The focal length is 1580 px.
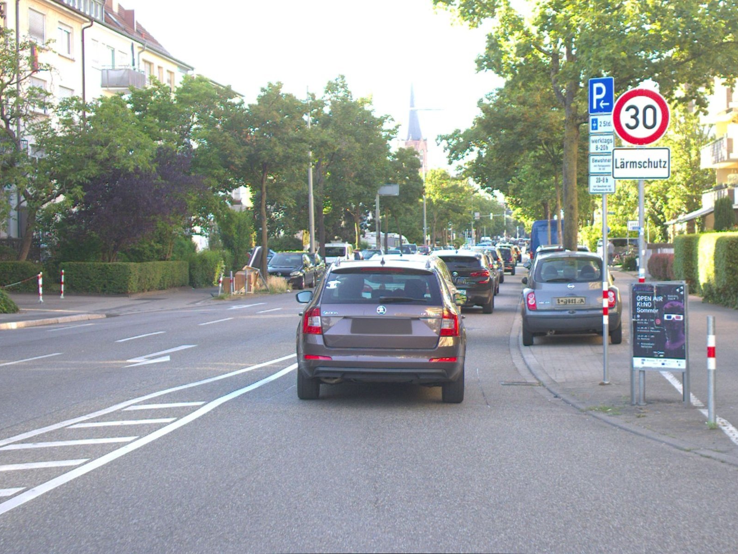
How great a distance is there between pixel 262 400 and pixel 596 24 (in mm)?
13790

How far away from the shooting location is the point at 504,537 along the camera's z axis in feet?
28.9

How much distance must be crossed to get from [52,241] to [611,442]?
47.8m

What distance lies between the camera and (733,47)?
27602mm

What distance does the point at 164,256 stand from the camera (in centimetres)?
5865

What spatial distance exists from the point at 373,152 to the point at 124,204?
79.2 ft

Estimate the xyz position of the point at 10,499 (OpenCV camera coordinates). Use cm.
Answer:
(-223, 137, 985)

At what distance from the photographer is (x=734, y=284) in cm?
3732

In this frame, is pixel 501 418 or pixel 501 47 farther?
pixel 501 47

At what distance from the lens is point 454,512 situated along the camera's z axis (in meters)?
9.59

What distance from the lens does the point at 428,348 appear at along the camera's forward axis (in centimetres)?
1522

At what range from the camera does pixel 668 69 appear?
93.3 feet

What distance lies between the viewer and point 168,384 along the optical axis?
18.0m

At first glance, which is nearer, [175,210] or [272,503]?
[272,503]

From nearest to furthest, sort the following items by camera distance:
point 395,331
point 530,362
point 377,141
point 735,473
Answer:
point 735,473 → point 395,331 → point 530,362 → point 377,141

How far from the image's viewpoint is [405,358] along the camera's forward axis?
49.6 ft

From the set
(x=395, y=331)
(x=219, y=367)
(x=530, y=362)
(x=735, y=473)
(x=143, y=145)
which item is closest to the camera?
(x=735, y=473)

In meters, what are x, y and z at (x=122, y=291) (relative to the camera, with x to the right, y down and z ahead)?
(-8.24, 0.47, 53.03)

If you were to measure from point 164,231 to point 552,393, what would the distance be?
35982mm

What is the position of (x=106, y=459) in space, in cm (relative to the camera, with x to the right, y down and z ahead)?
(-196, 135, 1184)

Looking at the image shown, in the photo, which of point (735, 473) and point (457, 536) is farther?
point (735, 473)

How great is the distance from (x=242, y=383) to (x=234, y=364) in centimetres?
301

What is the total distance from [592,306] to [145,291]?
30010 millimetres
